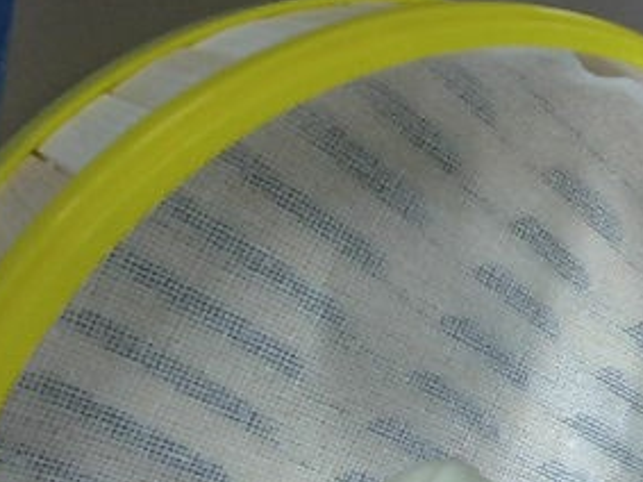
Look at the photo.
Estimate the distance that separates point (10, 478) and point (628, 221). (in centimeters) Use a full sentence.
As the crow flies, point (10, 478) to point (628, 221) is 14.9 centimeters.
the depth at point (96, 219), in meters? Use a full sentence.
Measured from the camera, point (96, 219) is 0.158 meters away.
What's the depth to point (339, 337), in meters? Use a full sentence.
Seen from the camera, point (339, 337) lies at a depth of 0.230 meters.
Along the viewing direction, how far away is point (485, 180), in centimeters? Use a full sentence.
The distance from the camera to point (485, 180) is 23.7 centimeters.
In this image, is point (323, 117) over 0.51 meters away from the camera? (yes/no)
no
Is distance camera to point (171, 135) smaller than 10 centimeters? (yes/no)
no
